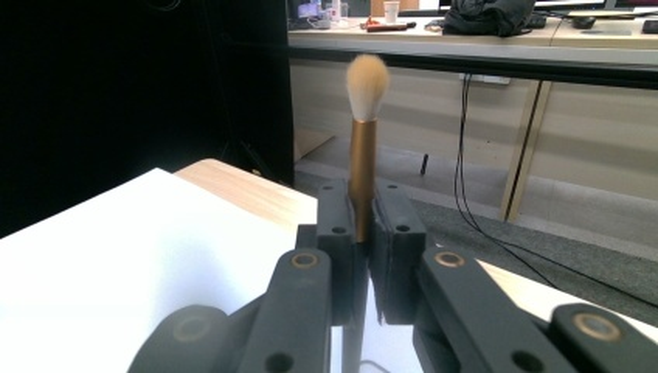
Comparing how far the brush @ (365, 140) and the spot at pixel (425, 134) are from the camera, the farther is the spot at pixel (425, 134).
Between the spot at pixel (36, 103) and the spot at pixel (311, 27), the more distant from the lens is the spot at pixel (311, 27).
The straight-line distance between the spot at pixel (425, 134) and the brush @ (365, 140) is 145.5 cm.
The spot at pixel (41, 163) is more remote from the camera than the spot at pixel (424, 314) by 102.4 cm.
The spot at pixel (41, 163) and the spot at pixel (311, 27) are 124.6 cm apart.
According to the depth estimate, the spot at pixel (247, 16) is 131.1 cm from the camera.
